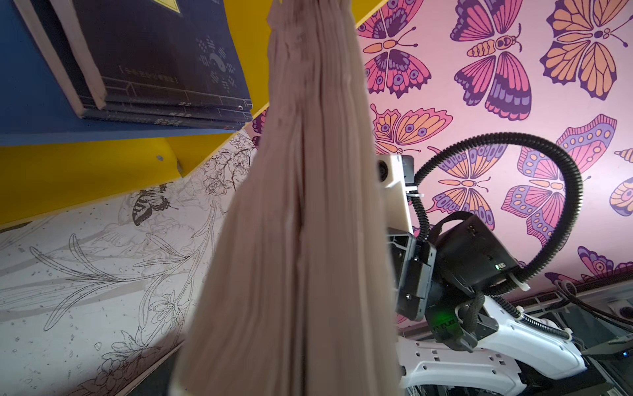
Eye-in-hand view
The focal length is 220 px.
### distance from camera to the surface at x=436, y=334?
26.7 cm

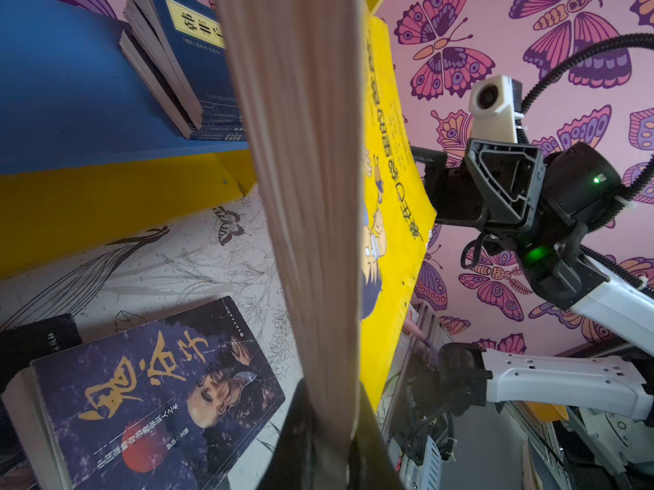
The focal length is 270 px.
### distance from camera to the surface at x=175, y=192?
42.6 cm

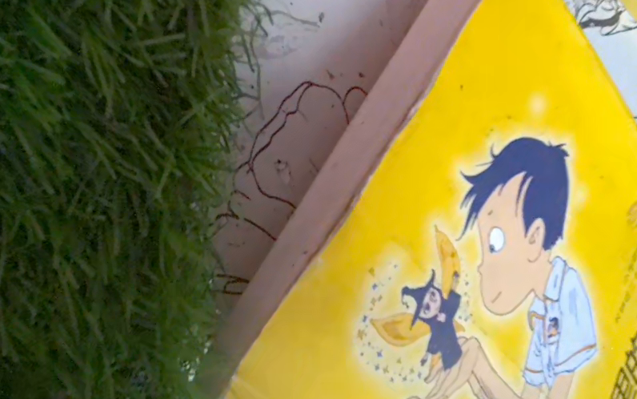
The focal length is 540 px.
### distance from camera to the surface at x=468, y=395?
16.8 cm

